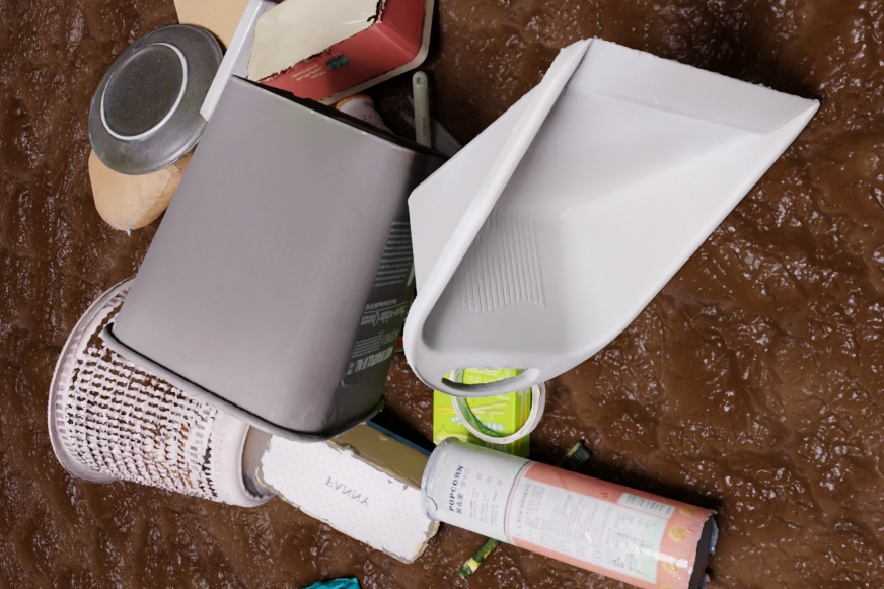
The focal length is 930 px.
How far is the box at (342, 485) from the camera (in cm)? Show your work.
Edges: (247, 440), (431, 538)
True span ≈ 18.6 cm
Span in pixels = √((431 − 247)² + (538 − 440)²) = 208 px
Distance from the camera = focal length × true span ÷ span in pixels = 930 × 18.6 ÷ 208 = 83.2 cm
